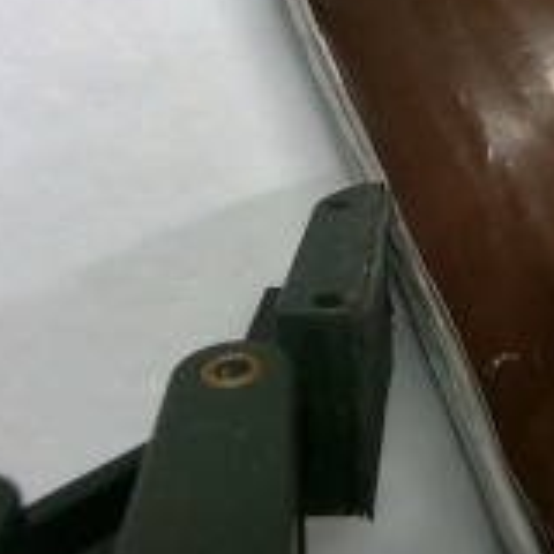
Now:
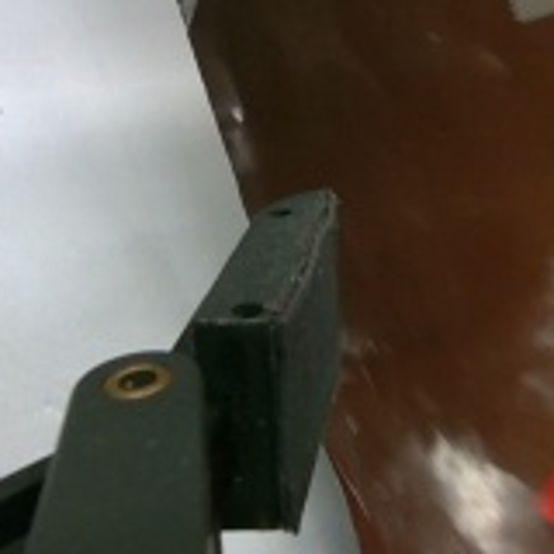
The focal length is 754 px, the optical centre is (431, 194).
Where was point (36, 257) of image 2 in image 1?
out of view
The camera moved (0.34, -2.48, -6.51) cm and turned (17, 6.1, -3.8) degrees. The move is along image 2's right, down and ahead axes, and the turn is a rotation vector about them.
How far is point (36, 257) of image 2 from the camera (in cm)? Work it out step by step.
In image 1: out of view, so can't triangulate
Estimated depth: about 17.5 cm
